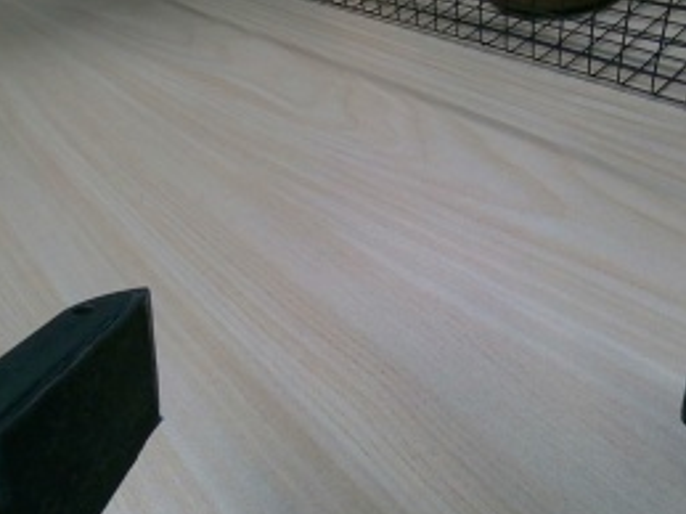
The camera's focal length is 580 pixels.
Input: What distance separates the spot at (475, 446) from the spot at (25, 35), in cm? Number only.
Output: 40.7
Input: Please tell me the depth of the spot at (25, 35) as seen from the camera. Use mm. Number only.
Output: 395
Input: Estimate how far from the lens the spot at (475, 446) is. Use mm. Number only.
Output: 134
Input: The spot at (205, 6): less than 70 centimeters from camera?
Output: yep
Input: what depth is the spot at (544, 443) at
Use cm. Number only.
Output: 13.1
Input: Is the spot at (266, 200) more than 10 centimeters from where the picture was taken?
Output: yep
